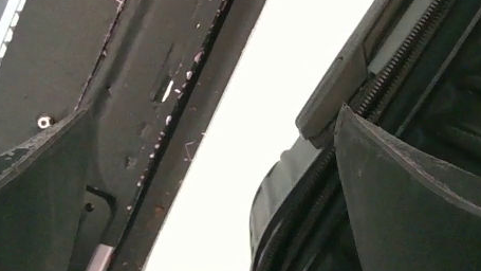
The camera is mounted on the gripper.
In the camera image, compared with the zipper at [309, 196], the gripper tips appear higher.
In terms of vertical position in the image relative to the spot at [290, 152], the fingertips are further up.
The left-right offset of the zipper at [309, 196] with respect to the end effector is 39mm right.
